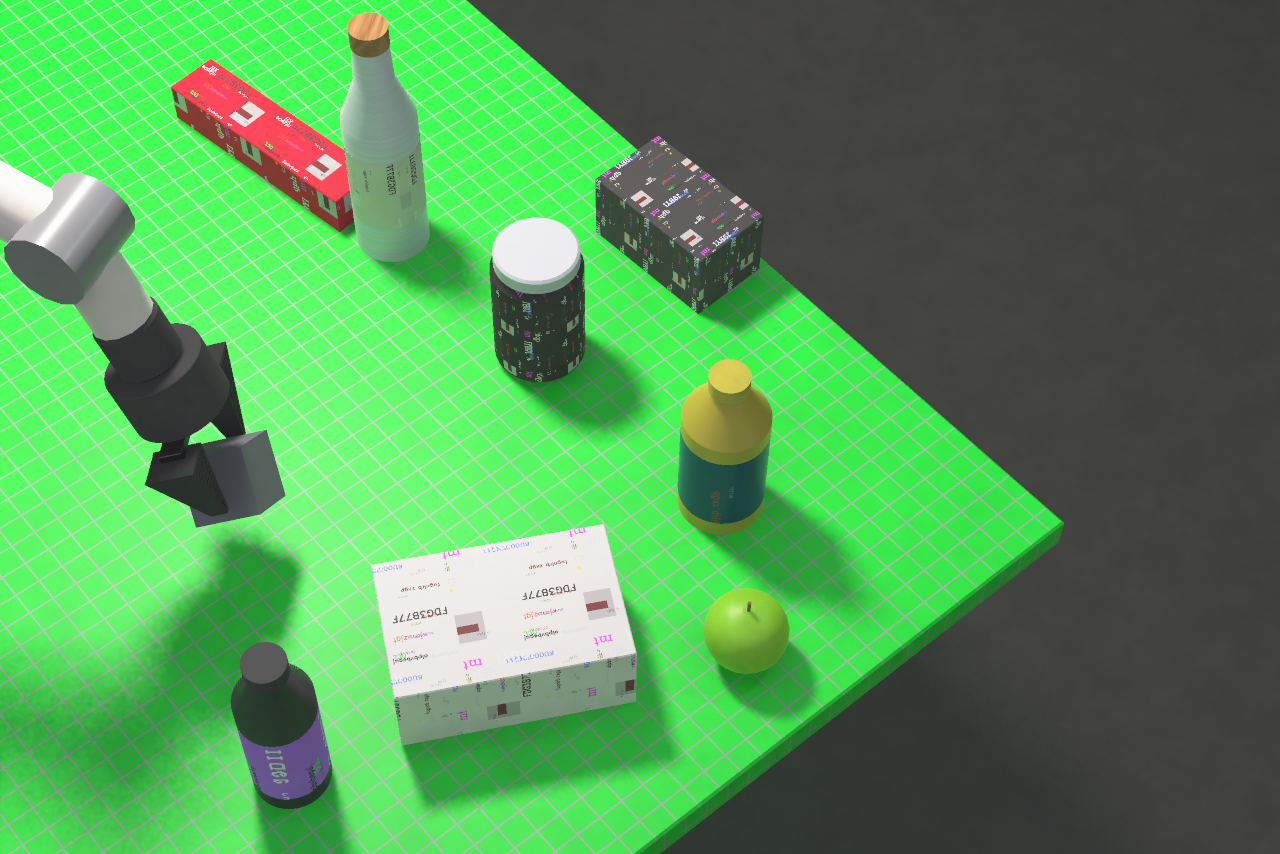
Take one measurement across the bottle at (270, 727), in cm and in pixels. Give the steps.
Physical size: about 5.3 cm
Endpoints: (239, 735), (320, 715)
Size in the image = sqrt((320 - 239)^2 + (735 - 715)^2) = 83 px
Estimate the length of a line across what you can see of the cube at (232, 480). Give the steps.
Physical size: about 5.6 cm
Endpoints: (224, 439), (241, 517)
Size in the image = sqrt((241 - 224)^2 + (517 - 439)^2) = 80 px
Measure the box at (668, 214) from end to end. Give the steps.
Physical size: about 14.0 cm
Endpoints: (611, 168), (746, 277)
Size in the image = sqrt((746 - 611)^2 + (277 - 168)^2) = 174 px
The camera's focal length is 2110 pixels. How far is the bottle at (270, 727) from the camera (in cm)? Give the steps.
Depth = focal length * physical size / size in the image = 2110 * 5.3 / 83 = 134.7 cm
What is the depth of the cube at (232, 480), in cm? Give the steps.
Depth = focal length * physical size / size in the image = 2110 * 5.6 / 80 = 147.7 cm
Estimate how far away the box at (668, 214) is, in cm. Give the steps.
Depth = focal length * physical size / size in the image = 2110 * 14.0 / 174 = 169.8 cm
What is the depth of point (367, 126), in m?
1.604
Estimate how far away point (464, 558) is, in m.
1.476
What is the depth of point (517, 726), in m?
1.475
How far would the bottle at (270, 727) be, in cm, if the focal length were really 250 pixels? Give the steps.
Depth = focal length * physical size / size in the image = 250 * 5.3 / 83 = 16.0 cm
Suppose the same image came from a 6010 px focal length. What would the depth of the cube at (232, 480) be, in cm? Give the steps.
Depth = focal length * physical size / size in the image = 6010 * 5.6 / 80 = 420.7 cm
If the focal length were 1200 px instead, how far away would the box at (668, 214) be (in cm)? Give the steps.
Depth = focal length * physical size / size in the image = 1200 * 14.0 / 174 = 96.6 cm
